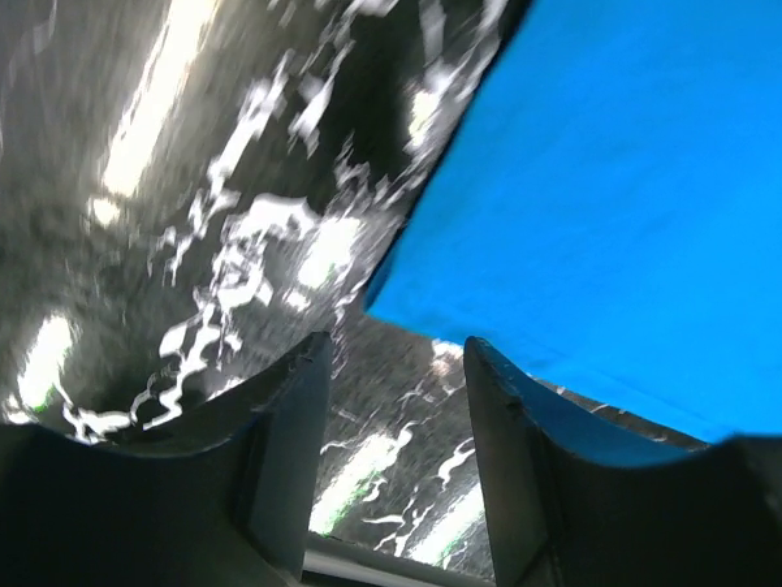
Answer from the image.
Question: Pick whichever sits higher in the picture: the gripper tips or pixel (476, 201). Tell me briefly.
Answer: Pixel (476, 201) is higher in the picture.

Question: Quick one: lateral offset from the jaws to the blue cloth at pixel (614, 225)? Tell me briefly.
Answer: 85 millimeters to the right, approximately.

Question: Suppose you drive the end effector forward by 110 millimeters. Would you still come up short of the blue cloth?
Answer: Nope

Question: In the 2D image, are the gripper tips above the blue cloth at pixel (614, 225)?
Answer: Nope.

